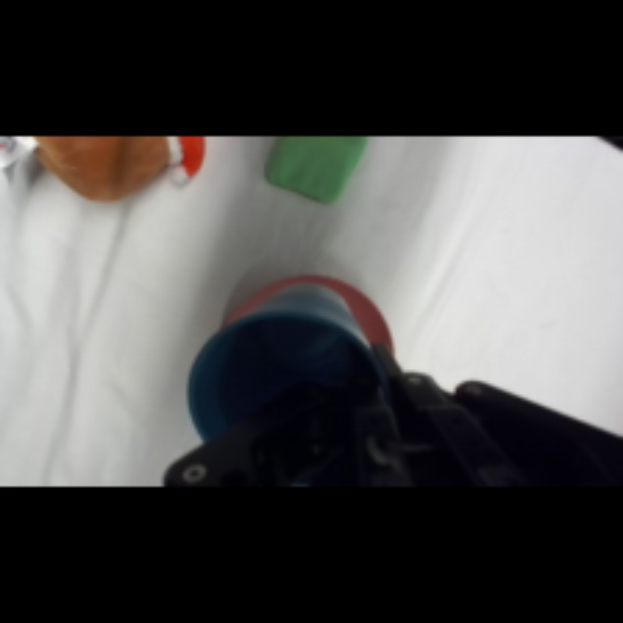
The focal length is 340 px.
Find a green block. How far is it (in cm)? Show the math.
Pixel: (321, 171)
Edges: (268, 169), (354, 169)
Span in pixels = 354 - 268 = 86 px
Real span ≈ 8.3 cm
Distance = focal length · real span / span in pixels = 340 · 8.3 / 86 = 32.8 cm
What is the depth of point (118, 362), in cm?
33.5
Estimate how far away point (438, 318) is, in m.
0.415
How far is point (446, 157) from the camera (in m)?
0.384
